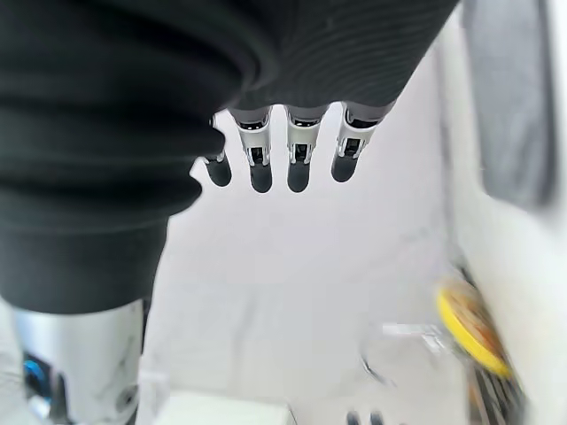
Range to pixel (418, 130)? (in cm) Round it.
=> roughly 71 centimetres
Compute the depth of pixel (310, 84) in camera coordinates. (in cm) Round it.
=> roughly 8 centimetres
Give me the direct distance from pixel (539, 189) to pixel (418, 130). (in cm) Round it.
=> roughly 50 centimetres
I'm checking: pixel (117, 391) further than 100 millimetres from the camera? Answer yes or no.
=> no
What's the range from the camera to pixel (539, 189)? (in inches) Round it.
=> roughly 11 inches
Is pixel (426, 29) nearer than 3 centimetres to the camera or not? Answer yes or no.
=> no
